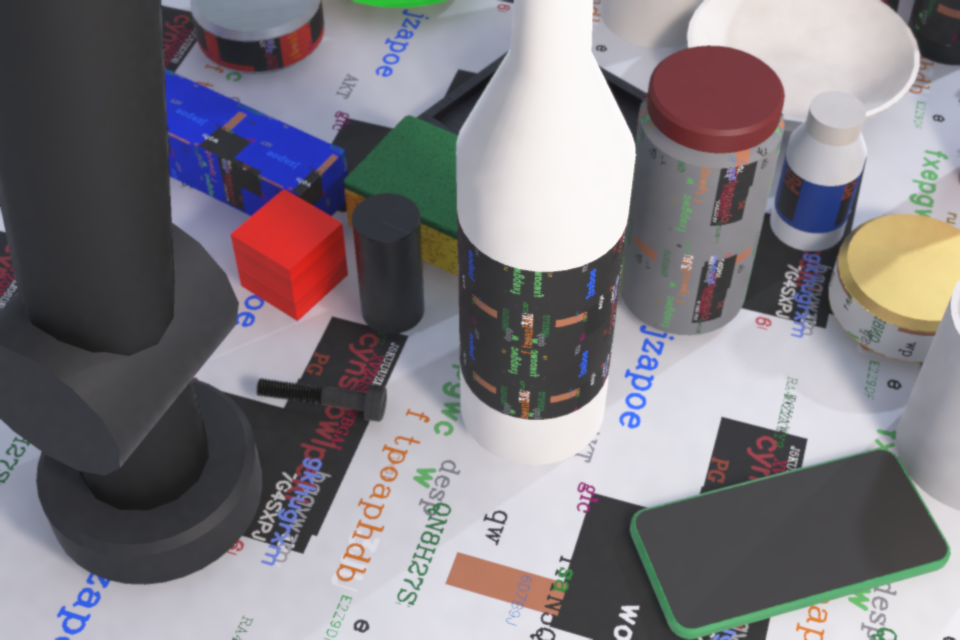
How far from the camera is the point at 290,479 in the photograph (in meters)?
0.694

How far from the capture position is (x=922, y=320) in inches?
28.17

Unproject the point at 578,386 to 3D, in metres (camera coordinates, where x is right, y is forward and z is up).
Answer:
(0.047, 0.656, -0.032)

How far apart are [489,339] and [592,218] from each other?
94 millimetres

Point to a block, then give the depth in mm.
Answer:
(290,254), 733 mm

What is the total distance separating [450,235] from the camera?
0.755 meters

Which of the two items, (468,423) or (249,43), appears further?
(249,43)

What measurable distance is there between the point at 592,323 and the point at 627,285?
12.9 centimetres

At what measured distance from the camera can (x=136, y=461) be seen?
0.611 m

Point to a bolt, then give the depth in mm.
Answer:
(328, 396), 710 mm

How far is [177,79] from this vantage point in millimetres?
827

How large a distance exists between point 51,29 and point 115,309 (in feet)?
0.485

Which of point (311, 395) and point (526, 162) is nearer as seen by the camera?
point (526, 162)

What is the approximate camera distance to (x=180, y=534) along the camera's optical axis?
634 millimetres

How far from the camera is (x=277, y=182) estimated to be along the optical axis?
30.38 inches

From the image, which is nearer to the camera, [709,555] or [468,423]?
[709,555]

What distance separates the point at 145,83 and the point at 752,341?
41.1cm

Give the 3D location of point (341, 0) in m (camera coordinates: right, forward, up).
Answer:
(-0.095, 0.940, 0.220)

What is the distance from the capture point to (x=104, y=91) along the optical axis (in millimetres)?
429
